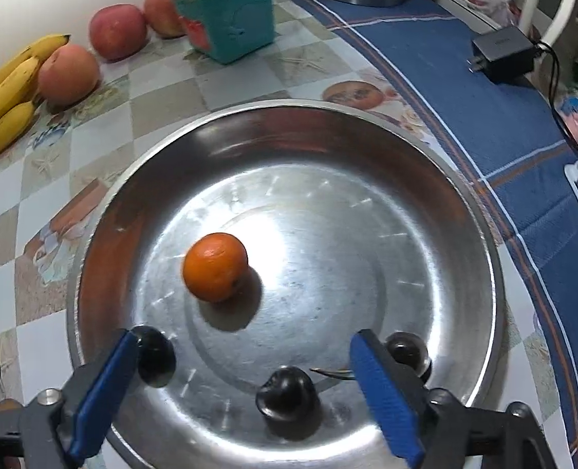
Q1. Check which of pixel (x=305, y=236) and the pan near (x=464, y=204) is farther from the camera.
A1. pixel (x=305, y=236)

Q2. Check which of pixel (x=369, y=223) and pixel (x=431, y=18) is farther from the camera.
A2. pixel (x=431, y=18)

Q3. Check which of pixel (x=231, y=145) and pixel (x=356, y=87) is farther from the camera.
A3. pixel (x=356, y=87)

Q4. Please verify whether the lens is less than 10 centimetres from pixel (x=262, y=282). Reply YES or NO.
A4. NO

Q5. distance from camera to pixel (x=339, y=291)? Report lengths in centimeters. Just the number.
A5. 17.1

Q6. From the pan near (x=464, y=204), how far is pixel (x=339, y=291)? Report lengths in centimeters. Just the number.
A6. 8.6

